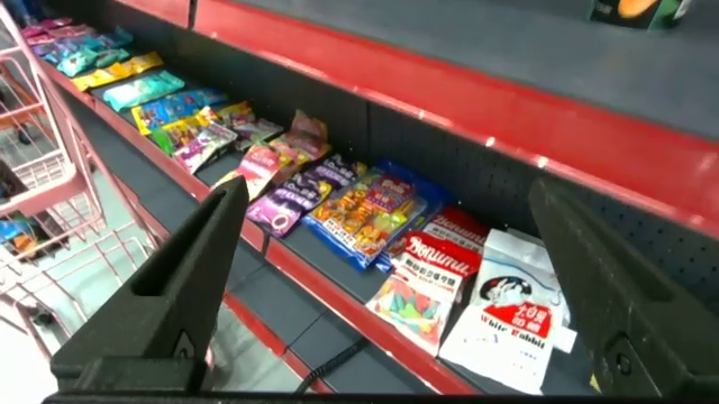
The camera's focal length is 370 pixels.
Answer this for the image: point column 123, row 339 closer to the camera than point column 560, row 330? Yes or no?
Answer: Yes
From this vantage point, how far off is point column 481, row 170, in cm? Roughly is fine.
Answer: Approx. 67 cm
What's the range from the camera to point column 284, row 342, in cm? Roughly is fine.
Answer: Approx. 99 cm
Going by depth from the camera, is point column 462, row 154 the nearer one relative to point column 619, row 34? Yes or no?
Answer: No
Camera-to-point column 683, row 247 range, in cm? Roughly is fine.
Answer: Approx. 54 cm
